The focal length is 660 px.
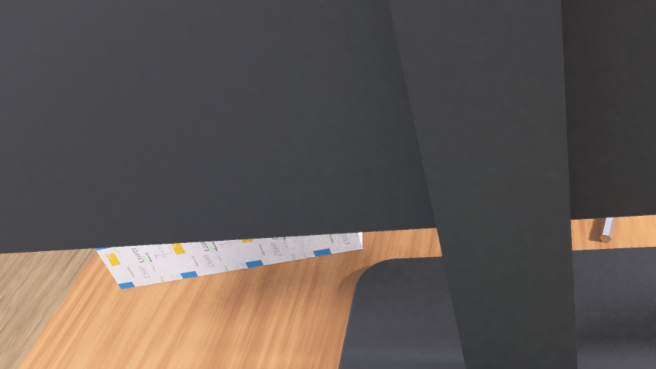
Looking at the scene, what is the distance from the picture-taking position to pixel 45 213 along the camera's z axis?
370 mm

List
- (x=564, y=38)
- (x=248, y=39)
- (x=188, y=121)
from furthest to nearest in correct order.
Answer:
(x=188, y=121)
(x=248, y=39)
(x=564, y=38)

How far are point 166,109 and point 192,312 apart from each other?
22.7 cm

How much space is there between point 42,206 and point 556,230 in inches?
10.65

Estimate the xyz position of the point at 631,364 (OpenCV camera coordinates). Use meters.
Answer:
(0.164, 0.098, 0.357)

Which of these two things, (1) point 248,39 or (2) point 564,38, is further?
(1) point 248,39

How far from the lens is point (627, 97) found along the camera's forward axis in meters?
0.259

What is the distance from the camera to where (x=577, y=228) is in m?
0.458

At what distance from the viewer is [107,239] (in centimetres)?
37.4

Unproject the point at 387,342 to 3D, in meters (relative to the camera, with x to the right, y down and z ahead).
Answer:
(0.037, 0.098, 0.411)

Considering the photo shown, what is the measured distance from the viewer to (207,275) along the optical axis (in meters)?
0.518

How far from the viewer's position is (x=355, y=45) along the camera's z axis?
26.7 centimetres

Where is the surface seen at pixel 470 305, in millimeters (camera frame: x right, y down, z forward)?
(68, 58, 314)

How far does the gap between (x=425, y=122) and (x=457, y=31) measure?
0.039 metres

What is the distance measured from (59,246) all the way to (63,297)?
1.841m

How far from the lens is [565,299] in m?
0.300

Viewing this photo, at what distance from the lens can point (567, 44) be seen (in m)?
0.250

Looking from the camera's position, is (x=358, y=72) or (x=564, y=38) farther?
(x=358, y=72)

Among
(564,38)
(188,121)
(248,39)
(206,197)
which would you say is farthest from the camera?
(206,197)

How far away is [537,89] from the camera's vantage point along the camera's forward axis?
0.771 feet

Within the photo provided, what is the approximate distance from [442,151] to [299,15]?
0.078 m

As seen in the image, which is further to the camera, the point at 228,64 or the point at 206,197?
the point at 206,197

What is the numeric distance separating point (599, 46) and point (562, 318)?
12.9cm
